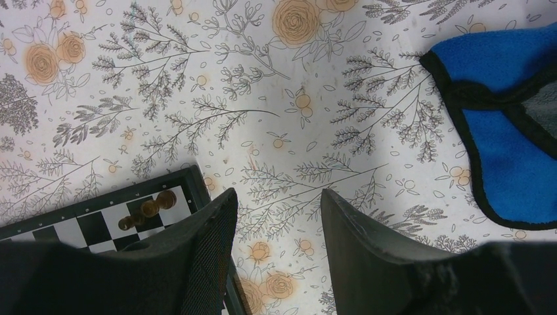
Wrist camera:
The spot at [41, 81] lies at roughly 28.8 cm from the camera.
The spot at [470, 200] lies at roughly 22.7 cm from the camera.
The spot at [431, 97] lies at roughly 22.0 cm from the camera.
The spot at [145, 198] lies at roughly 26.8 cm from the camera.
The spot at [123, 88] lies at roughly 27.1 cm from the camera.
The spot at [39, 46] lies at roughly 28.1 cm from the camera.
